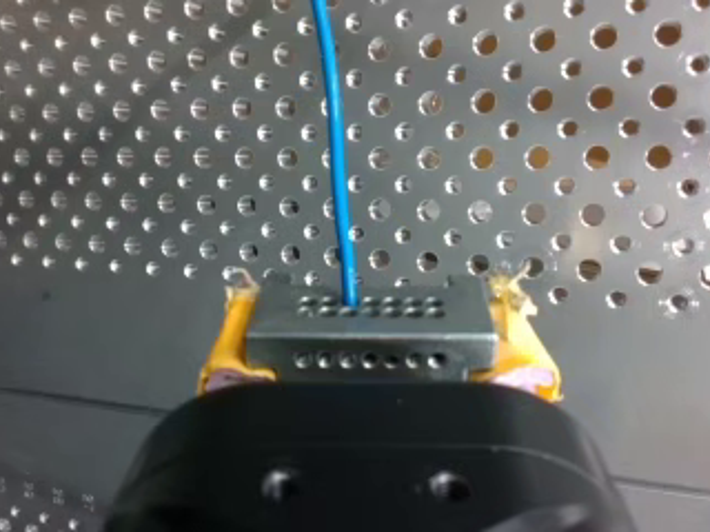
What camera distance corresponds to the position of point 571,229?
0.242 metres

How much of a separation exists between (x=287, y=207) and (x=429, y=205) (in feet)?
0.203

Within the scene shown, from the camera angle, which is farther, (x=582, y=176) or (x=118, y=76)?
(x=118, y=76)

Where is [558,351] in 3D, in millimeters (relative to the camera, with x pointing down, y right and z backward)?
(32, 77, -251)

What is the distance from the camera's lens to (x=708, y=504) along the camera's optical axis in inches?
9.38

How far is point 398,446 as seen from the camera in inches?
3.14

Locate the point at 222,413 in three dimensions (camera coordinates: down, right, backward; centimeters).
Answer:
(1.9, -1.7, -8.7)

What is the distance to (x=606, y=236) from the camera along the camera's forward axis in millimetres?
238

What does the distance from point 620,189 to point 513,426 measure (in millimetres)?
175

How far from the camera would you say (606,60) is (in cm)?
22.9

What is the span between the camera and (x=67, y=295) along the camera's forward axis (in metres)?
0.333

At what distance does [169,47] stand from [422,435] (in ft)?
0.830

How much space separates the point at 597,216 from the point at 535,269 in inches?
1.17

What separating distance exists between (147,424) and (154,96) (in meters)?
0.155

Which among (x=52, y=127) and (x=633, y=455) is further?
(x=52, y=127)

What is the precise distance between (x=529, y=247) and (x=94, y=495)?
0.836 ft

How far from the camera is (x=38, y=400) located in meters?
0.350

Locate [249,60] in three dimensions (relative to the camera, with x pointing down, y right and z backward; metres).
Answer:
(-0.084, -0.043, -0.279)

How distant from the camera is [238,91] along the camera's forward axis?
0.926ft

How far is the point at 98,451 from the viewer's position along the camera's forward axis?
1.119 feet

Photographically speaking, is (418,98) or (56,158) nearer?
(418,98)
